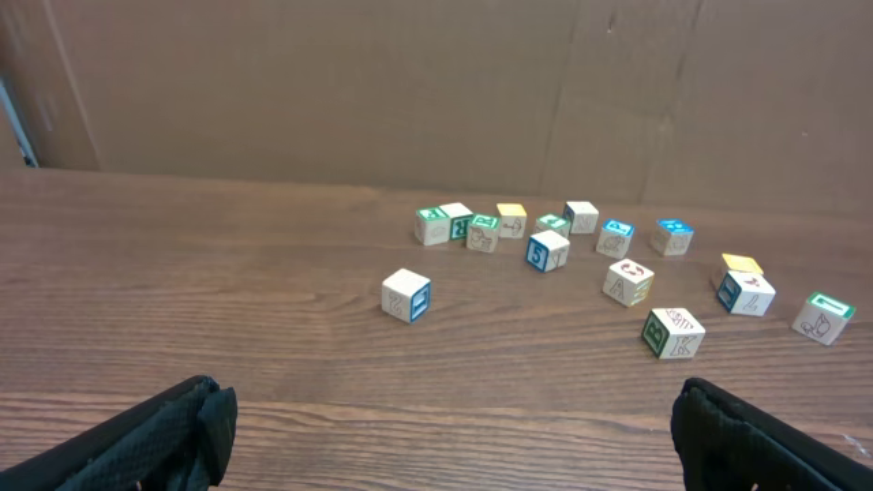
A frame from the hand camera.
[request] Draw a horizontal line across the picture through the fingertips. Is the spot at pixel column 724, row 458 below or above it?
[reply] Below
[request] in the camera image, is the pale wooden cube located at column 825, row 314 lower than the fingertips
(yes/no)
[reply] No
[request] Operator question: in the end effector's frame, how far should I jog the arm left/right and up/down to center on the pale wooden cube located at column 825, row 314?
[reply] 33.5 cm to the right, then 14.7 cm down
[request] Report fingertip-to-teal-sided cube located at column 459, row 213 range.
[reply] 40.1 cm
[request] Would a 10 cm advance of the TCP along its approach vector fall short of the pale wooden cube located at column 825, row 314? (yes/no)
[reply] Yes
